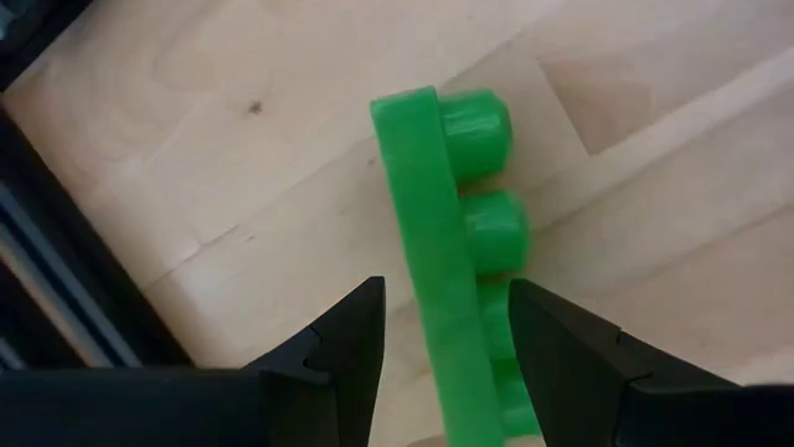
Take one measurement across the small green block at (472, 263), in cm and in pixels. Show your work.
Real size ≈ 3.6 cm
Endpoints: (412, 278), (524, 252)
Apparent size = √((524 - 412)² + (278 - 252)²) = 115 px
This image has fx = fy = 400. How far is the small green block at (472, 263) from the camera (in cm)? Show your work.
Depth = focal length × real size / apparent size = 400 × 3.6 / 115 = 12.5 cm
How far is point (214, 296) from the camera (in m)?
0.181
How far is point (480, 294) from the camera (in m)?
0.128
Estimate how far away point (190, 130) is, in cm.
16.3
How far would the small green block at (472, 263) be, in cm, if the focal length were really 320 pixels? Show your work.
Depth = focal length × real size / apparent size = 320 × 3.6 / 115 = 10.0 cm
